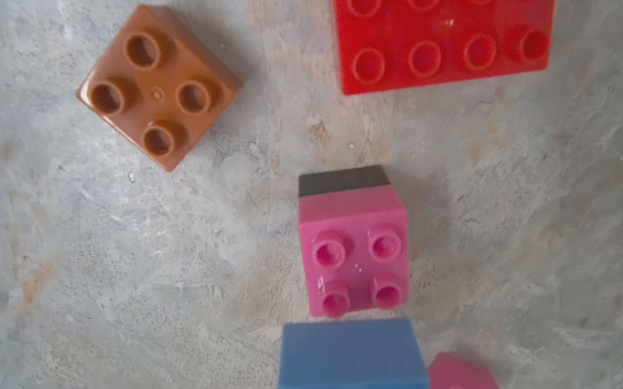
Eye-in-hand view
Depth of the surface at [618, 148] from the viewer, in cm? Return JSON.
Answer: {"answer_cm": 14.7}
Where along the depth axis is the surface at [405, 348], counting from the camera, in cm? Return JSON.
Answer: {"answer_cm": 8.5}
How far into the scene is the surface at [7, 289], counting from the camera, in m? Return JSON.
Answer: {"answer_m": 0.163}
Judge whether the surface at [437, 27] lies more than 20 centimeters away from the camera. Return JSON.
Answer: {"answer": false}
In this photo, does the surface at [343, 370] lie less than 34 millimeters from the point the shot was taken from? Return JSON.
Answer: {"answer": false}
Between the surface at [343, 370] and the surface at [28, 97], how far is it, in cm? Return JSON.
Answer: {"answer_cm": 12.8}
